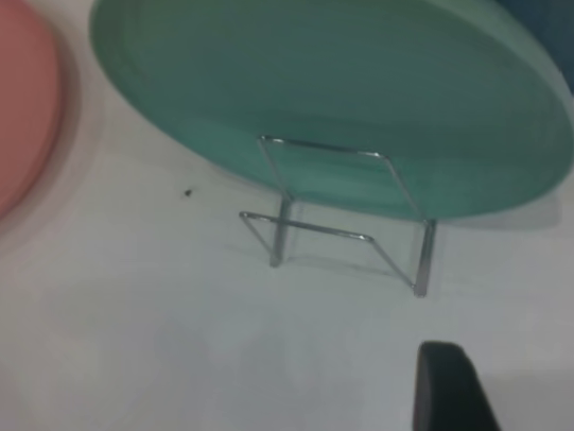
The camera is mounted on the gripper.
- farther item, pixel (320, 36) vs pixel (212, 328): Pixel (212, 328).
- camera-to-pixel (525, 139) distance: 25.3 centimeters.
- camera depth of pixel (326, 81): 26.4 centimeters.
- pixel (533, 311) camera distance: 33.2 centimeters.
